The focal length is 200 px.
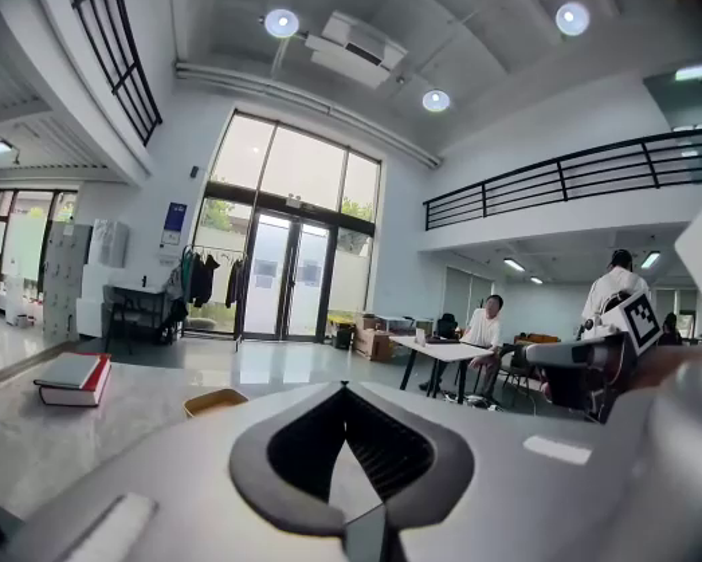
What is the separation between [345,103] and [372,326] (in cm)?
473.8

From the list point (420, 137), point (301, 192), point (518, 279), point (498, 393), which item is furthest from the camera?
point (518, 279)

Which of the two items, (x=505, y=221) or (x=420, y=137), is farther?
(x=420, y=137)

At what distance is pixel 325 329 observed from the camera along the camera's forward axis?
12.944 feet

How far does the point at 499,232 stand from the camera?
303.9 centimetres

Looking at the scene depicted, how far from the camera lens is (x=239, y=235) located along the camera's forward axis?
127.09 inches

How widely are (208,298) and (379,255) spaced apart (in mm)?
3262

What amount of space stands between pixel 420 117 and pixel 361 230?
328.2 cm

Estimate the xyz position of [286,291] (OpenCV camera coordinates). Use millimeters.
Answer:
(-1198, 200, 3635)

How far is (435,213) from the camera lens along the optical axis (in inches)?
179.74

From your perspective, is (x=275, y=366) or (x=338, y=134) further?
(x=338, y=134)

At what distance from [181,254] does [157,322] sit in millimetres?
1094

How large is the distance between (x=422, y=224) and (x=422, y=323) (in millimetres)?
2406

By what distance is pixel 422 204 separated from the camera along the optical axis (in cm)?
480.3

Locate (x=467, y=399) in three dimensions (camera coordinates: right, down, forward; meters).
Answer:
(1.276, 1.275, 1.847)

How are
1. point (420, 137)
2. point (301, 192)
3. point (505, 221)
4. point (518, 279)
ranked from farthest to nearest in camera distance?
1. point (518, 279)
2. point (420, 137)
3. point (301, 192)
4. point (505, 221)

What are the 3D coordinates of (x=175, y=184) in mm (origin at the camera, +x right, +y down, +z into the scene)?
(-2804, -1571, 2404)

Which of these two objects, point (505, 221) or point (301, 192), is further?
point (301, 192)

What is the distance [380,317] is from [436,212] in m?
2.87

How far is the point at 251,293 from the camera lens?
3.35 metres

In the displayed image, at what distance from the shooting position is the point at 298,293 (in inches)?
147.94

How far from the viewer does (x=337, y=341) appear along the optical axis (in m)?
3.74

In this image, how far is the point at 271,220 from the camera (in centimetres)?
351.7
